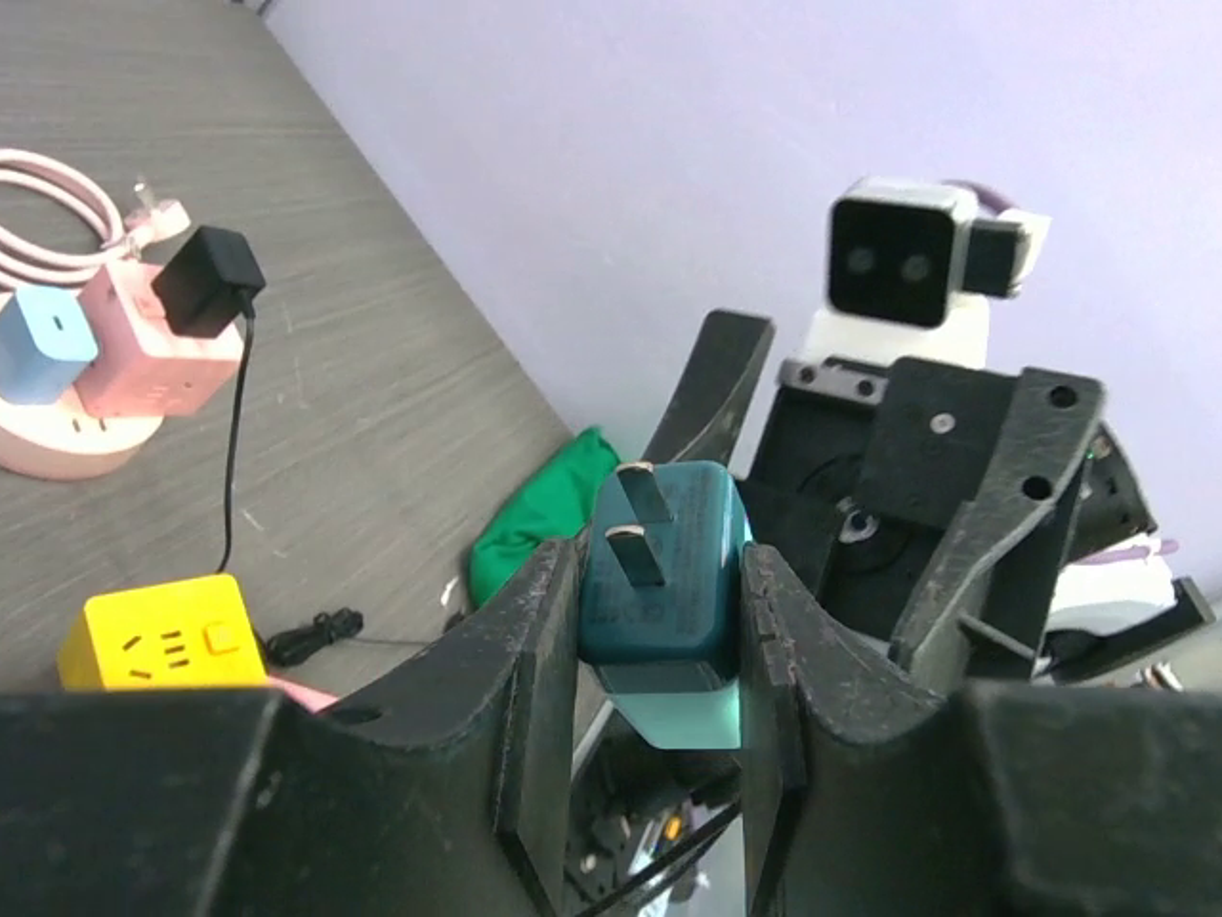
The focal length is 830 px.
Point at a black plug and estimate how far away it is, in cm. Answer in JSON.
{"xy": [209, 285], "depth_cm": 40.4}
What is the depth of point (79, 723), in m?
0.03
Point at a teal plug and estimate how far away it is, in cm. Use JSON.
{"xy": [657, 635], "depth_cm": 13.3}
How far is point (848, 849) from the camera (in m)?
0.06
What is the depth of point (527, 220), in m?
0.81
